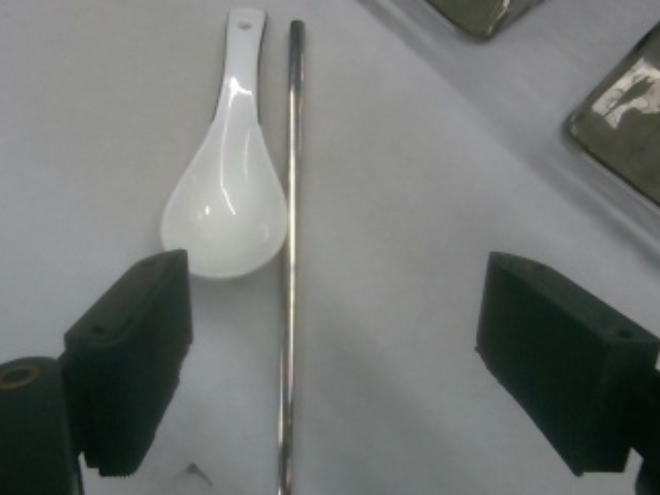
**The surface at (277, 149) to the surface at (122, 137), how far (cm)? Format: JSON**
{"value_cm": 6.3}

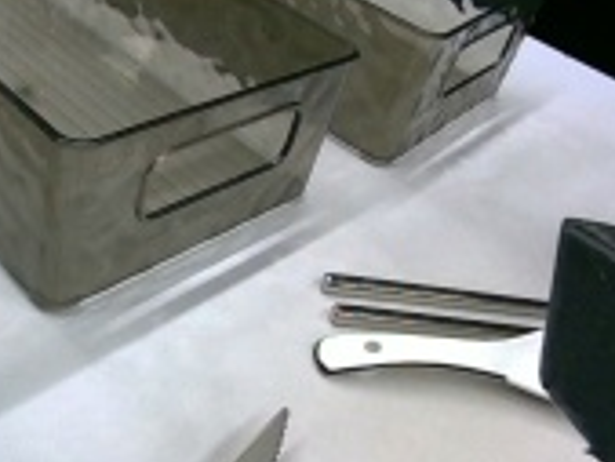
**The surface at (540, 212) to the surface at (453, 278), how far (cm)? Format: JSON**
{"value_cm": 9.0}

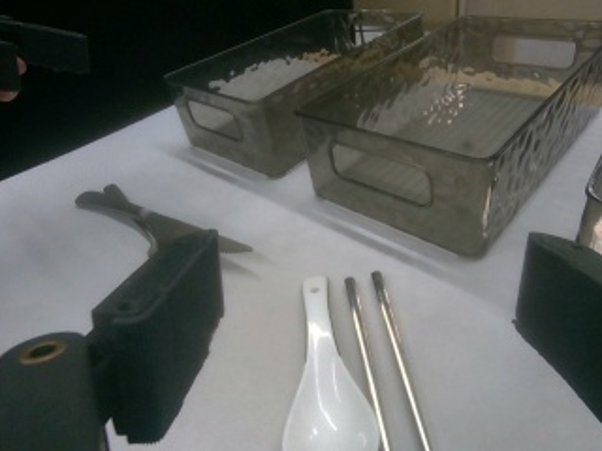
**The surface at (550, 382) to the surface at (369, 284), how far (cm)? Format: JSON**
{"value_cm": 11.2}

